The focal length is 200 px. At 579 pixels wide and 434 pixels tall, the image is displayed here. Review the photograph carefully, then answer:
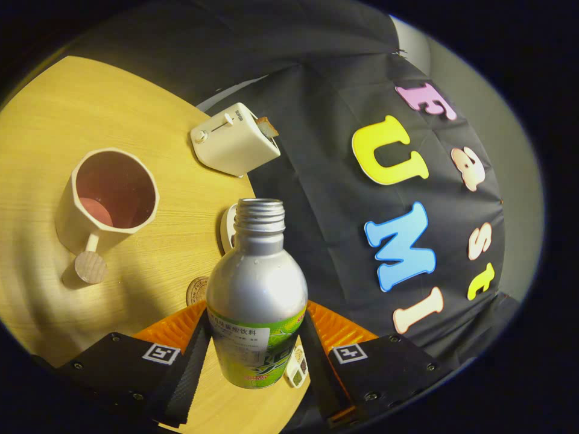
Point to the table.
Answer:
[37,150]

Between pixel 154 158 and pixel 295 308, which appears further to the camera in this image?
pixel 154 158

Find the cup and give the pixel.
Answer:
(108, 202)

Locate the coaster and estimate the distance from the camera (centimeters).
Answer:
[196, 290], 23.8 centimeters

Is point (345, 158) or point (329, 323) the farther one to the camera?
point (345, 158)

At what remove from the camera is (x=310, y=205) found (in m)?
0.71

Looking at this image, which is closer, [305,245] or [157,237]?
[157,237]

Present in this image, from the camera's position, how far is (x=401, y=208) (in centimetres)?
66.1

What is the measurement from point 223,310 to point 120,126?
401mm

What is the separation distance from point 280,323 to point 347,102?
0.89 m

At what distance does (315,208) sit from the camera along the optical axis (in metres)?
0.71

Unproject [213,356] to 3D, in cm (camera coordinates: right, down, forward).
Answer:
(-9.3, 21.9, 18.9)

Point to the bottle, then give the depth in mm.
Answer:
(257, 289), 91 mm

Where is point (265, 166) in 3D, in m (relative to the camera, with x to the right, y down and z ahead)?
(-0.086, -0.223, 0.727)

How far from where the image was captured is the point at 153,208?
126 millimetres

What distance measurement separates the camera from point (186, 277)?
9.35 inches

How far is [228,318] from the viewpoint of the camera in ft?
0.29

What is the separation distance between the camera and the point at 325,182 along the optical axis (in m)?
0.70

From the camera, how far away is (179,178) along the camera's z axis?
0.33 metres

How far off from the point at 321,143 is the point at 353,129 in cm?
15.5

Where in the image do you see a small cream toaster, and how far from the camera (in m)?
(233, 139), 0.385 m

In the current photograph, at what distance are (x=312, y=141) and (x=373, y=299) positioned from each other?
2.426 feet
